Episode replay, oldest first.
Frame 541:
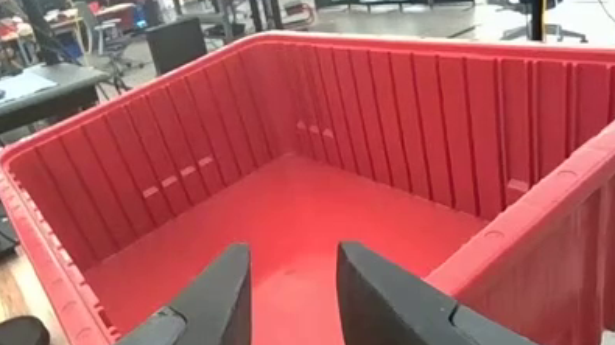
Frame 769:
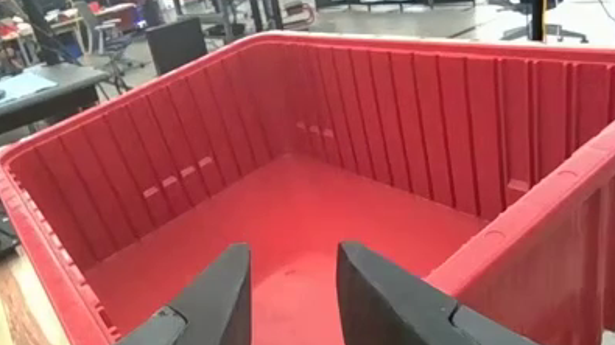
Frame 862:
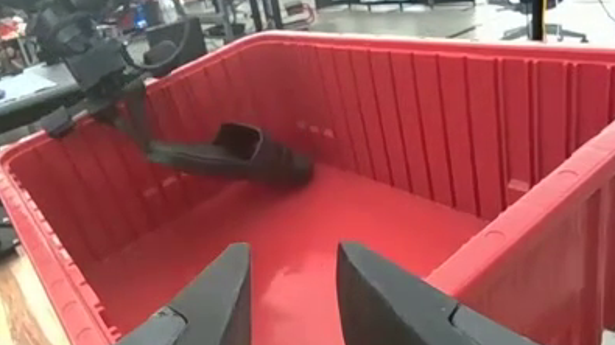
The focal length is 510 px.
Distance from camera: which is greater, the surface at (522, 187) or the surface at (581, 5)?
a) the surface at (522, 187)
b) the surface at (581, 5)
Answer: b)
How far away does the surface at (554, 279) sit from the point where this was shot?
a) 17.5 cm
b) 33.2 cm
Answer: b)
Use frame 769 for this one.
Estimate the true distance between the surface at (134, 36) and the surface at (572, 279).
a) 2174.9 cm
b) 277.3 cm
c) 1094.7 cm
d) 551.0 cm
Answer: d)
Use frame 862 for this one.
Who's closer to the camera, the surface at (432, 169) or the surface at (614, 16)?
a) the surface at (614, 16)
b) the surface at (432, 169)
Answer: b)
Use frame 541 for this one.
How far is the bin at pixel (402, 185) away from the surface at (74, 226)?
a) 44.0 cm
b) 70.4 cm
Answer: a)
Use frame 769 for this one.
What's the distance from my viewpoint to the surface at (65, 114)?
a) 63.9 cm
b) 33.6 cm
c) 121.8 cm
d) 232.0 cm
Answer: c)
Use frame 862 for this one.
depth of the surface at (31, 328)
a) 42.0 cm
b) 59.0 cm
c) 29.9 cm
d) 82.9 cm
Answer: b)
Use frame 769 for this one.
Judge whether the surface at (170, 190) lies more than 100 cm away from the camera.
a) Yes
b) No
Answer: b)
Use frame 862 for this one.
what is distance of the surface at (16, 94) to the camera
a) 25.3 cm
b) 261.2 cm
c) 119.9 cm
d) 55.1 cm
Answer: c)
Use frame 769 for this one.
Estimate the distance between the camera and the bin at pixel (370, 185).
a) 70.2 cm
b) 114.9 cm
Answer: a)
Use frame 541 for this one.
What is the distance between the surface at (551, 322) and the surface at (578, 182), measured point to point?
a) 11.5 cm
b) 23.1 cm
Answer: a)
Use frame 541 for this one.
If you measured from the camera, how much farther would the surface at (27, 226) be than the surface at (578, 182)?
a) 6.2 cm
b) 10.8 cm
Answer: b)
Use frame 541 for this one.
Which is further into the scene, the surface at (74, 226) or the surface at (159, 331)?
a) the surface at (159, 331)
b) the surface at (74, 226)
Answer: b)
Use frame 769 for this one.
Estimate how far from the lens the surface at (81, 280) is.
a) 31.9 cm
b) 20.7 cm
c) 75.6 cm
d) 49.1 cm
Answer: a)
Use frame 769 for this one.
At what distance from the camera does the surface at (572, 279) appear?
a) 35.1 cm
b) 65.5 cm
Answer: a)
